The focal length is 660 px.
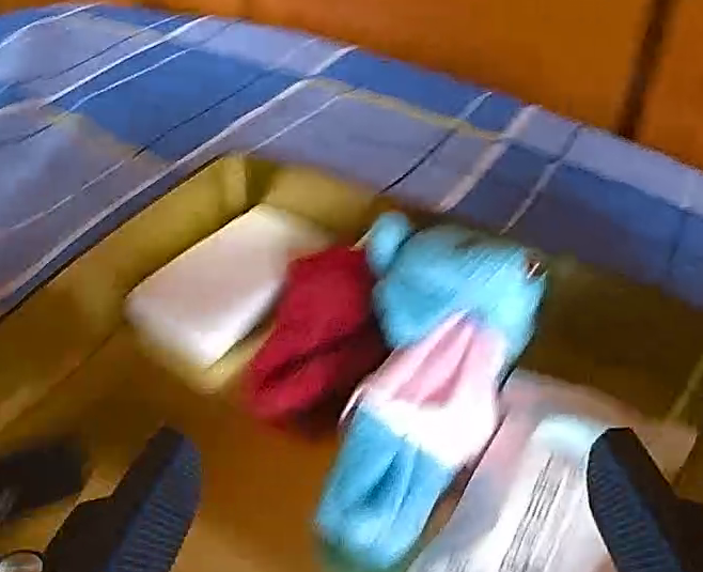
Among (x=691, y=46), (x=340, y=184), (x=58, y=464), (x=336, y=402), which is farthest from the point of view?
(x=691, y=46)

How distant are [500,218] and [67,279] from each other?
25.0cm

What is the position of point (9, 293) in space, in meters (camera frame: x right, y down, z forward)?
(-0.191, 0.006, 0.332)

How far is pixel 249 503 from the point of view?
0.254 metres

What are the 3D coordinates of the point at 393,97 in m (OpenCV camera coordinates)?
(0.032, -0.146, 0.496)

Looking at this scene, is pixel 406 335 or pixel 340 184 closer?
pixel 406 335

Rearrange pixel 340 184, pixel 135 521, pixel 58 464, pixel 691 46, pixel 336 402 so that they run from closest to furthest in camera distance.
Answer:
pixel 135 521, pixel 58 464, pixel 336 402, pixel 340 184, pixel 691 46

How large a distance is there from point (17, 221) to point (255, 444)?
0.223 metres

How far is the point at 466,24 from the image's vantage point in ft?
1.668

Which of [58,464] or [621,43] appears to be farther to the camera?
[621,43]

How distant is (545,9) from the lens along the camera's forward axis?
0.462m

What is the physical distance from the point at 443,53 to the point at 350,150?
0.163 metres

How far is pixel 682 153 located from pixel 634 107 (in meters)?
0.053

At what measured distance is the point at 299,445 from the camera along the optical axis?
0.901 ft

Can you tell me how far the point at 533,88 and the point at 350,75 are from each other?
151mm

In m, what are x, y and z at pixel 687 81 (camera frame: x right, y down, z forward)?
(0.251, -0.152, 0.429)

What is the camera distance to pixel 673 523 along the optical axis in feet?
0.266

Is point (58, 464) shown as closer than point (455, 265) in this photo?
Yes

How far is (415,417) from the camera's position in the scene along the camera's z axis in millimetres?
233

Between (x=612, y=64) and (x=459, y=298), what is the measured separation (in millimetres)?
308

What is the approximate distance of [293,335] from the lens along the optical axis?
0.286 meters

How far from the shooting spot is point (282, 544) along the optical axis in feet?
0.792

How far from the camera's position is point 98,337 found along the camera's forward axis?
1.010 feet
